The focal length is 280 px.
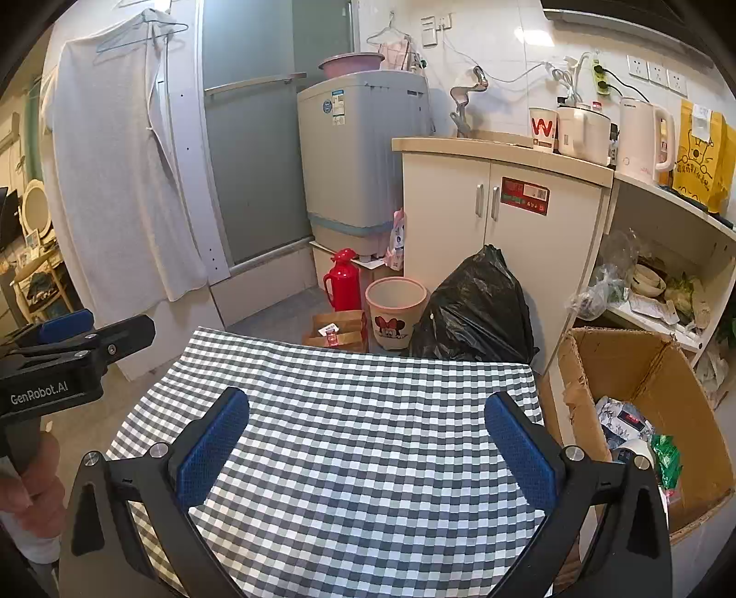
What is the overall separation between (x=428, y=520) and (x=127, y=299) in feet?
4.222

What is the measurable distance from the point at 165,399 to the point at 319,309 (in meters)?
1.103

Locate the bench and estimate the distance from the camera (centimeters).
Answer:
(359, 437), 30.6 centimeters

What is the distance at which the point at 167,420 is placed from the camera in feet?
1.026

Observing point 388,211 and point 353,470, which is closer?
point 353,470

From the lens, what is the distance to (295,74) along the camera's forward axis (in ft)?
3.271

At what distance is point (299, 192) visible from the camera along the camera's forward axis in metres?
1.322

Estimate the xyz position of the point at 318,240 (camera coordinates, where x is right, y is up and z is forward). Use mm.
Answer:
(-249, 347, 1396)

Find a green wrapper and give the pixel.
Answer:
(665, 453)

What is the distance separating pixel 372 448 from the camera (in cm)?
29.1

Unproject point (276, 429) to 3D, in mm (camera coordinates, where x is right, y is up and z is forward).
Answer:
(-112, -147, 313)

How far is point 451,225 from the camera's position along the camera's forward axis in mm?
898

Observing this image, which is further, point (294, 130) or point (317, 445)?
point (294, 130)

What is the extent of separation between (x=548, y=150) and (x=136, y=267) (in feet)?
4.906

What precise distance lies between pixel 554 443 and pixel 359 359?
0.352 meters

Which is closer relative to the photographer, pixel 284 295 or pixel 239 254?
pixel 239 254

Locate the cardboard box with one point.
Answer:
[647, 411]

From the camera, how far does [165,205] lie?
0.855 m

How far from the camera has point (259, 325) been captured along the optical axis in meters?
1.354

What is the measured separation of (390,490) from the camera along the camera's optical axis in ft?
0.812
